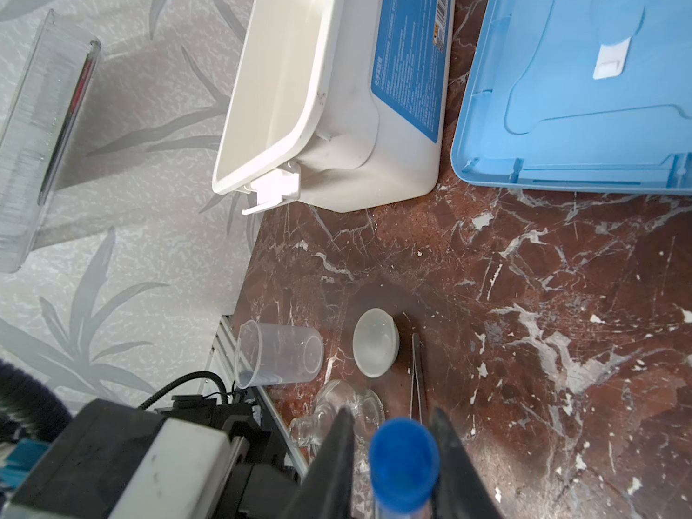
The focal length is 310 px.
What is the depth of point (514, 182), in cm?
27.4
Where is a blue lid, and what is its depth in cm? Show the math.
Location: (405, 463)
Edges: (370, 465), (439, 465)
Size in pixels = 439 - 370 = 69 px
Real size ≈ 1.6 cm
Depth = focal length · real size / size in pixels = 310 · 1.6 / 69 = 7.2 cm
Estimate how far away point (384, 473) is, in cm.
7.1
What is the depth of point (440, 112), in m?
0.34
